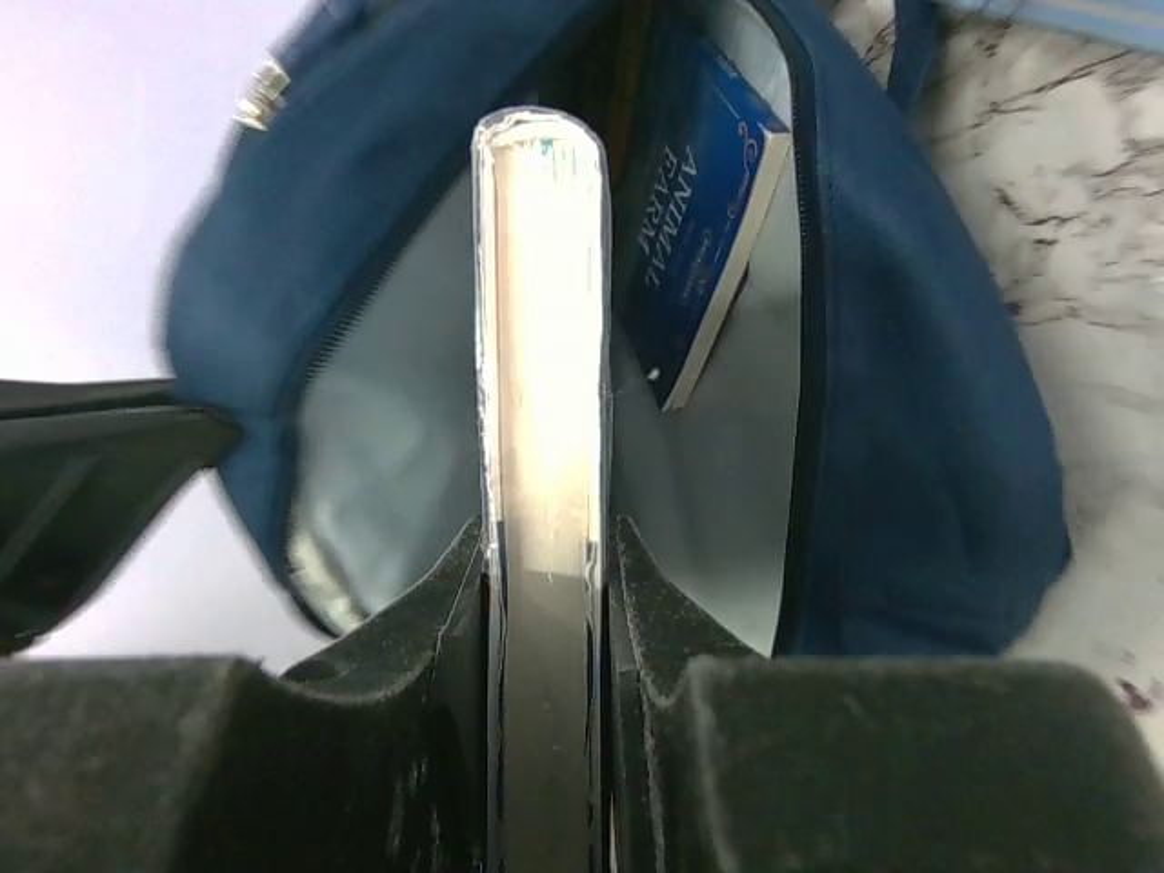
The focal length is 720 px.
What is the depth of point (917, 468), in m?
0.225
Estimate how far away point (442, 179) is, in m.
0.200
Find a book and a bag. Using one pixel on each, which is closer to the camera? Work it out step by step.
Book: pixel (541, 346), depth ≈ 10.8 cm
Bag: pixel (910, 419), depth ≈ 22.4 cm
Compare the depths: 10.8 < 22.4
Answer: book
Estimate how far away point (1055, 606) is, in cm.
23.2
